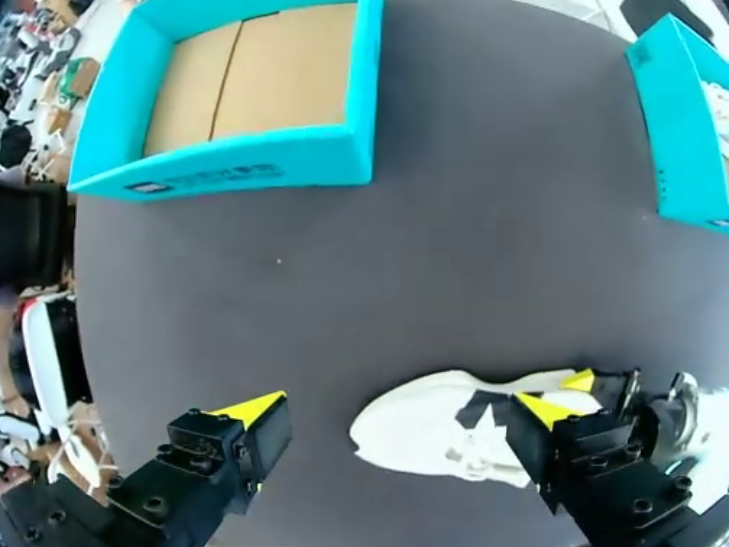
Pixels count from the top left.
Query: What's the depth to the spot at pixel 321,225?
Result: 336 millimetres
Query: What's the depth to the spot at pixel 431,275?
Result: 325 millimetres
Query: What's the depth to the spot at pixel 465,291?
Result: 322 millimetres
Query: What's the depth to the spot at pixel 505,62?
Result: 297 millimetres
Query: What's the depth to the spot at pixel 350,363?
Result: 341 millimetres
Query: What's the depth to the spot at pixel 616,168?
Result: 286 millimetres
